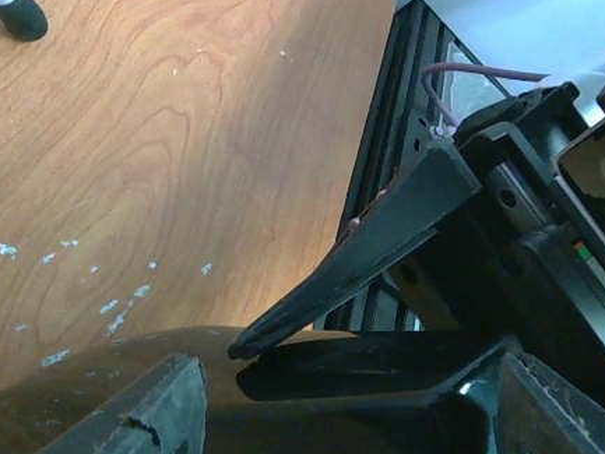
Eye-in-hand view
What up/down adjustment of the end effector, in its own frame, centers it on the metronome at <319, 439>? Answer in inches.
0.7 inches down.
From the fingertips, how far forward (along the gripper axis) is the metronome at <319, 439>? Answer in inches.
0.2 inches.
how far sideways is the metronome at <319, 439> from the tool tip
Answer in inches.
0.2 inches to the left.
